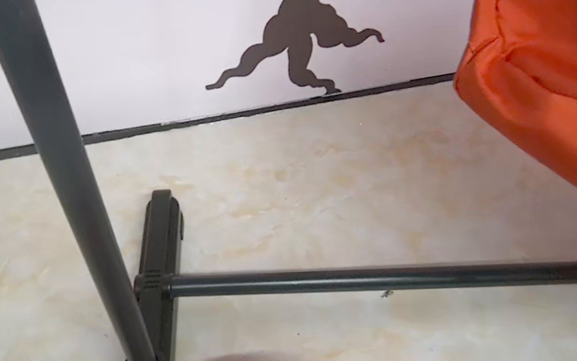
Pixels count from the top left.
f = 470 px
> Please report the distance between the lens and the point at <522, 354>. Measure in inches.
approx. 17.4 inches
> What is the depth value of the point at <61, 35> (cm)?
approx. 54.9 centimeters
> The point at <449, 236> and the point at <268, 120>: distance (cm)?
approx. 26.1 centimeters
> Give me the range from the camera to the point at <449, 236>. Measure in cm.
approx. 53.0 centimeters
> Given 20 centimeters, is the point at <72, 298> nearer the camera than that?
no
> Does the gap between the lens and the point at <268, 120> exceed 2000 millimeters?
no
